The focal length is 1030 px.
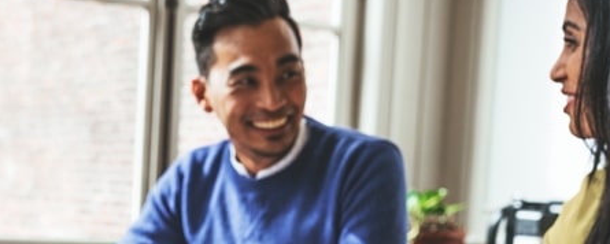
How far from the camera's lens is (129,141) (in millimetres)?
3065

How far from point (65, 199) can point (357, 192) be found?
1.30m

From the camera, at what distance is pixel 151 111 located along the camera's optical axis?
307 cm

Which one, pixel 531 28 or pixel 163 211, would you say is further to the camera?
pixel 531 28

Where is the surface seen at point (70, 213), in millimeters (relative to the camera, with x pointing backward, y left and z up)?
(-2960, 684, -268)

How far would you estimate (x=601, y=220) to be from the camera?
153cm

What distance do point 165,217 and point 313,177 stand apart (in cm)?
34

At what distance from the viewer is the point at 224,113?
6.68 feet

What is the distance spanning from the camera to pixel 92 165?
300cm

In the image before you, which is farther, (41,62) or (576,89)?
(41,62)

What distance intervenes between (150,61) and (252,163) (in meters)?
1.08

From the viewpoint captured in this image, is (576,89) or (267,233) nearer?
(576,89)

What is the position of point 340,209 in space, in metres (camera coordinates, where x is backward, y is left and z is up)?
(-1.94, -0.07, -0.16)

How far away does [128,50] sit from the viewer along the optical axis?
303 centimetres

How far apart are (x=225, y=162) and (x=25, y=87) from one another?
0.93 metres

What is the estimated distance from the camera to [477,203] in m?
3.66

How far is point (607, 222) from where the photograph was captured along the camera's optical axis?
1519 millimetres

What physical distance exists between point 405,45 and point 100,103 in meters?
1.10

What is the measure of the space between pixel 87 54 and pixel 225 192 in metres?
1.03

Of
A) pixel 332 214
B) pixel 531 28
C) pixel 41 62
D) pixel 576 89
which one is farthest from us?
pixel 531 28

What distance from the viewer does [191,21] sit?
124 inches

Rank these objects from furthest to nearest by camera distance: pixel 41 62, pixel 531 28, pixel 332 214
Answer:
pixel 531 28, pixel 41 62, pixel 332 214

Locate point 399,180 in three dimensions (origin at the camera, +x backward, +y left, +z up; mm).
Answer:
(-1952, -175, -108)
